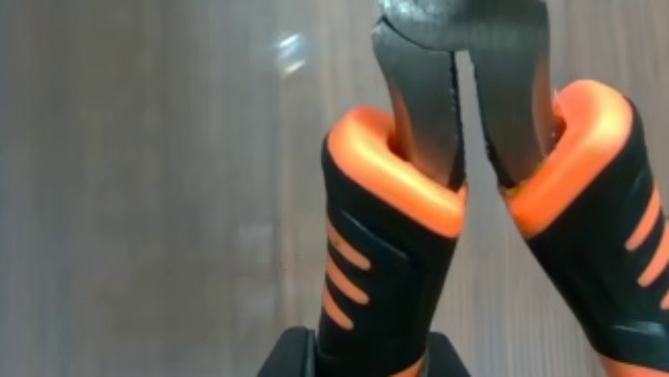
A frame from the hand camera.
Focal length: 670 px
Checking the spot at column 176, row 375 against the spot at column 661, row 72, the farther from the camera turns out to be the spot at column 661, row 72.
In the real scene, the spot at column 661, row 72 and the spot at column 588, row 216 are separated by 6.0 inches, point to point.
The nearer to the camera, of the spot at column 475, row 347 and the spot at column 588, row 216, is the spot at column 588, row 216.
